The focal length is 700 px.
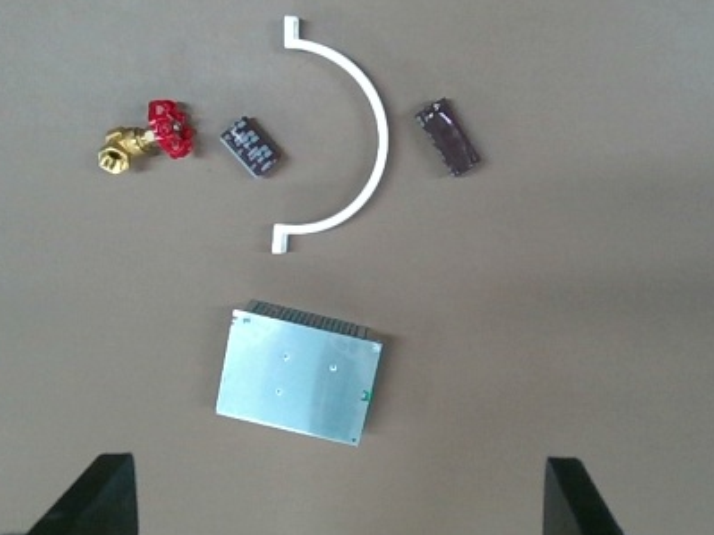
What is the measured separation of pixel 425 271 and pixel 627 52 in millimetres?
251

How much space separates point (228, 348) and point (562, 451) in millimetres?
320

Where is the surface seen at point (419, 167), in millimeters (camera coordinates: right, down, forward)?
(54, -87, 594)

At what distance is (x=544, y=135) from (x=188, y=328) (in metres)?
0.362

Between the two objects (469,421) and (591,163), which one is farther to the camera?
(469,421)

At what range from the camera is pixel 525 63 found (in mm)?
567

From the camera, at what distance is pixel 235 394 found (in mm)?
616

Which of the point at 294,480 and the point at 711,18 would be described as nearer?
the point at 711,18

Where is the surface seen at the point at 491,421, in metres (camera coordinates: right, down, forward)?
(0.124, 0.142, 0.642)

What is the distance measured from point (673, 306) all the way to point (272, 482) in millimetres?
404

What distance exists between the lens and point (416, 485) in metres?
0.663

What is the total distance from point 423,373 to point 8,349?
1.277 feet

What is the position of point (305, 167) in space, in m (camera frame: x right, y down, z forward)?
(-0.045, -0.087, 0.603)

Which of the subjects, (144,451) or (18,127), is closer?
(18,127)

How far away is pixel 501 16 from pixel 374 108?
0.130 m

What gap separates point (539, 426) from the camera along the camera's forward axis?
640mm

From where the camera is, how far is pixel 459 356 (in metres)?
0.631

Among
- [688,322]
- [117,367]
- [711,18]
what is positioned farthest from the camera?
[117,367]

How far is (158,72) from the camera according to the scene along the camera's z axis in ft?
1.949

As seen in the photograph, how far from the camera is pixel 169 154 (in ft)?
2.002

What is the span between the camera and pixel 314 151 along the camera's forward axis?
599mm

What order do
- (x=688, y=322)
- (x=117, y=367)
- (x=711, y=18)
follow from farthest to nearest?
(x=117, y=367), (x=688, y=322), (x=711, y=18)

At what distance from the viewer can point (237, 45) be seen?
0.583 m
